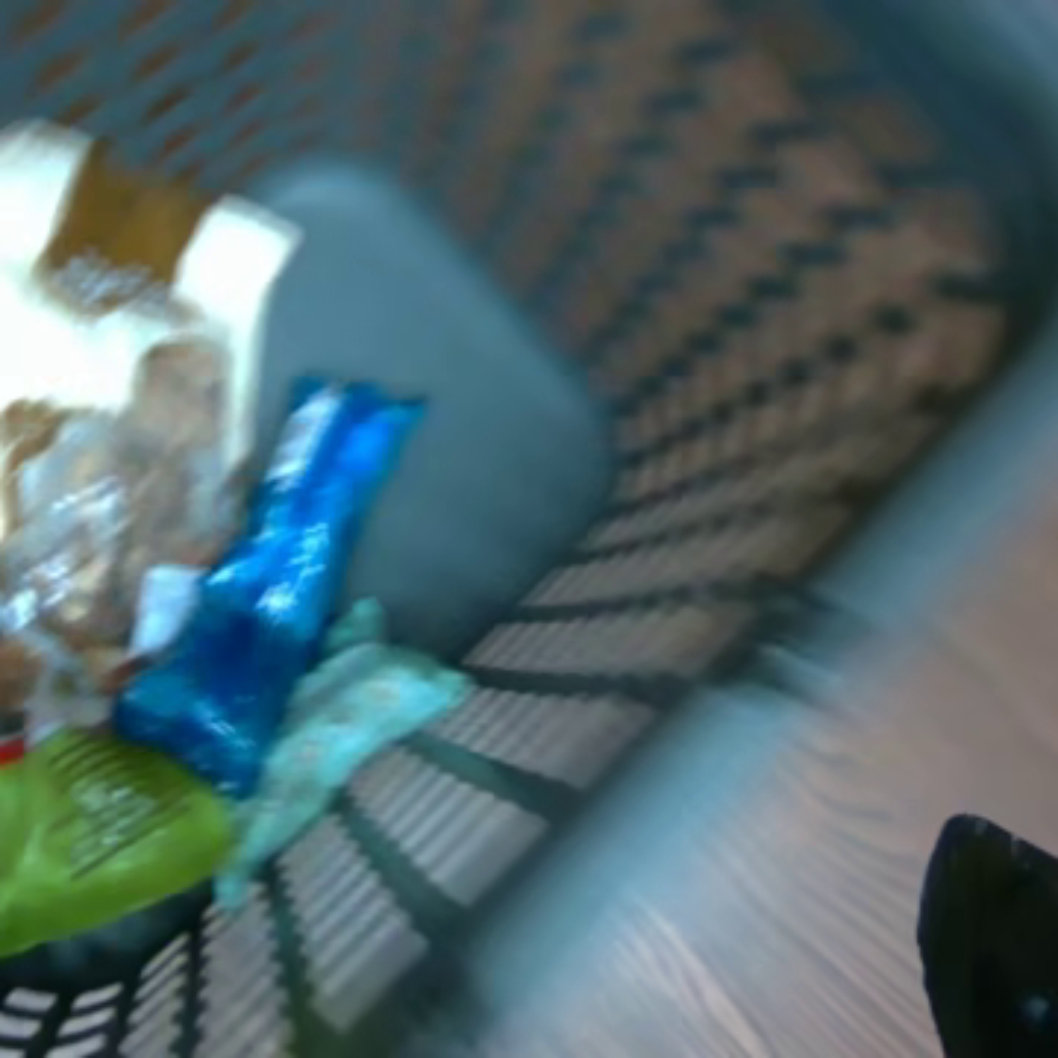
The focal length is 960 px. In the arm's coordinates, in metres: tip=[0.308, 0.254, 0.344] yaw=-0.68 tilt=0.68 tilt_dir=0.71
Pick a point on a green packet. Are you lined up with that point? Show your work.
Green packet: at (63, 827)
Going straight down, the gripper lands at: (293, 771)
Error right in the image ≈ -0.080 m
Error up in the image ≈ -0.020 m
Image right, in the arm's axes = (cos(yaw), sin(yaw)) = (cos(-0.68), sin(-0.68)) = (0.778, -0.629)
Image up, in the arm's axes = (-sin(yaw), cos(yaw)) = (0.629, 0.778)
Move = error right × image right + error up × image up = -0.080 × (0.778, -0.629) + (-0.020) × (0.629, 0.778) = (-0.075, 0.035) m
Goal = tip + move = (0.308, 0.254) + (-0.075, 0.035) = (0.233, 0.289) m
Length of the move = √((-0.075)² + 0.035²) = 0.083 m
Lined up (within 0.02 m)? 0.083 ≥ 0.02, so no
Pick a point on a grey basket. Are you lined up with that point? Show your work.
Grey basket: at (747, 245)
Going straight down, the gripper lands at: (293, 771)
Error right in the image ≈ 0.146 m
Error up in the image ≈ 0.180 m
Image right, in the arm's axes = (cos(yaw), sin(yaw)) = (cos(-0.68), sin(-0.68)) = (0.778, -0.629)
Image up, in the arm's axes = (-sin(yaw), cos(yaw)) = (0.629, 0.778)
Move = error right × image right + error up × image up = 0.146 × (0.778, -0.629) + 0.180 × (0.629, 0.778) = (0.227, 0.048) m
Goal = tip + move = (0.308, 0.254) + (0.227, 0.048) = (0.535, 0.302) m
Length of the move = √(0.227² + 0.048²) = 0.232 m
Lined up (within 0.02 m)? 0.232 ≥ 0.02, so no
